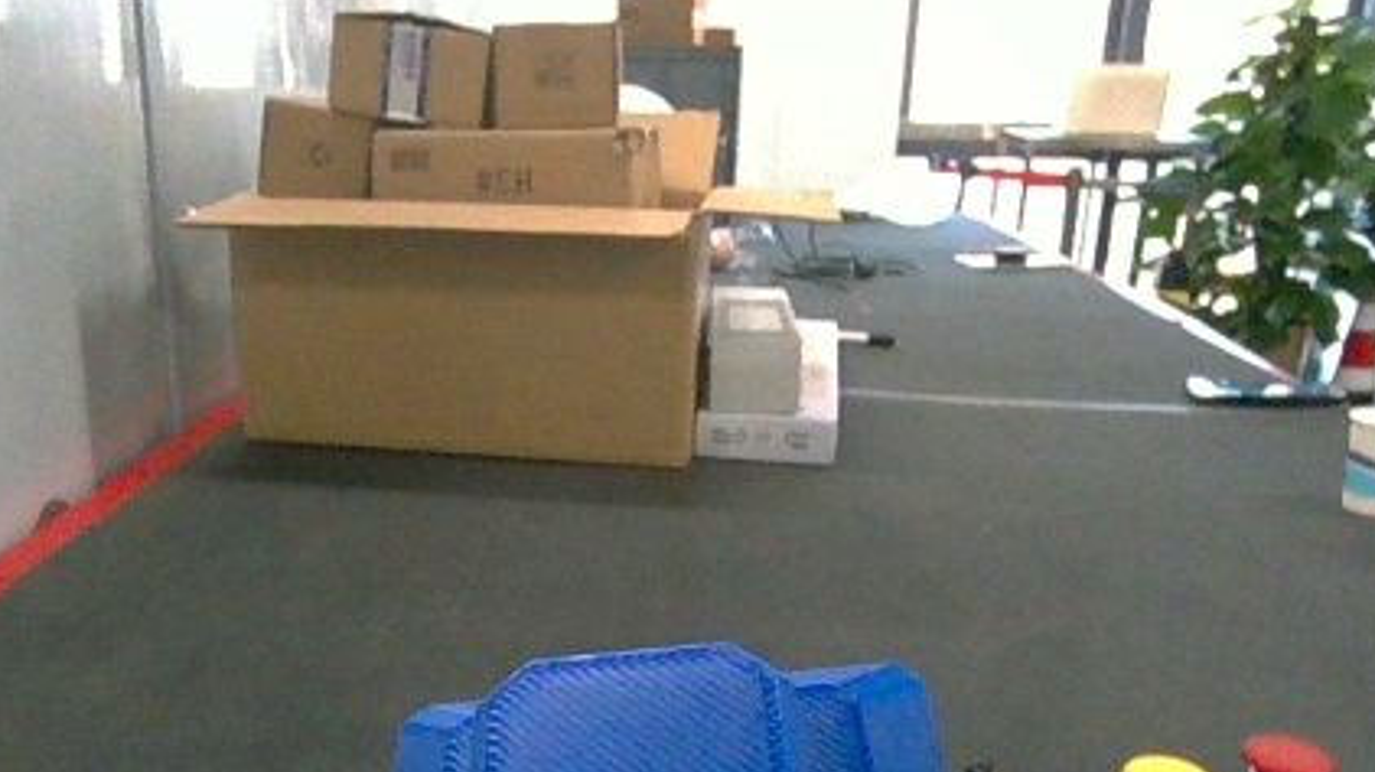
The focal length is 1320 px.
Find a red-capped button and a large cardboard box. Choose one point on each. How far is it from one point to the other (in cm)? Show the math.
Red-capped button: pixel (1285, 763), depth ≈ 59.6 cm
Large cardboard box: pixel (402, 66), depth ≈ 127.6 cm
Offset in the image plane ≈ 74.4 cm
Depth offset = 127.6 − 59.6 = 68.0 cm
Distance = √(offset in the image plane² + depth offset²) = √(74.4² + 68.0²) = 100.8 cm
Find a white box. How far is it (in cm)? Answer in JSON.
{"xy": [728, 438], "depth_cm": 132.2}
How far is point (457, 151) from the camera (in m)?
1.252
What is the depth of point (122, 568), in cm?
104.2
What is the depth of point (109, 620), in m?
0.946
